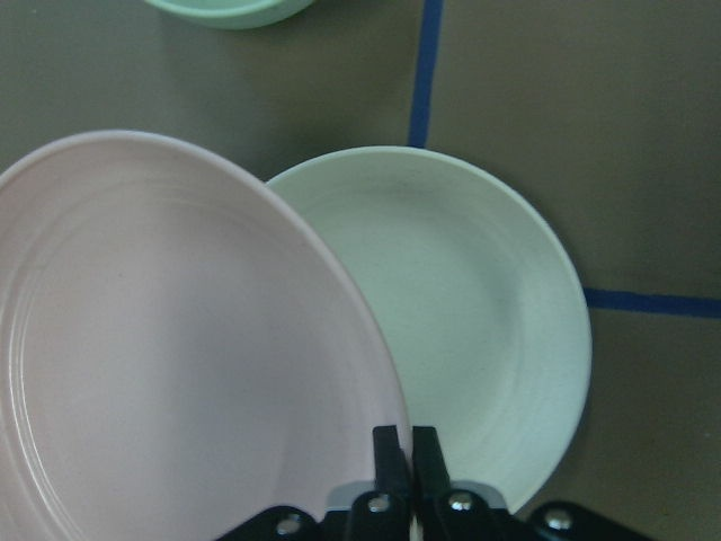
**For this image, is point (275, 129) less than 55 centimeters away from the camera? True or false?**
True

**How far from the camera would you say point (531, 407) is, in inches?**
About 10.2 inches.

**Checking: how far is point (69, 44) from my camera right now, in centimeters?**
It's about 28.6 centimeters away.

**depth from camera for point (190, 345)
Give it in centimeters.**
Roughly 19.5 centimeters from the viewpoint.

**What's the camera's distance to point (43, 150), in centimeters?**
17.0 centimeters or so.

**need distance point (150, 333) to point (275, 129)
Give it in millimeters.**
Close to 133 millimeters.

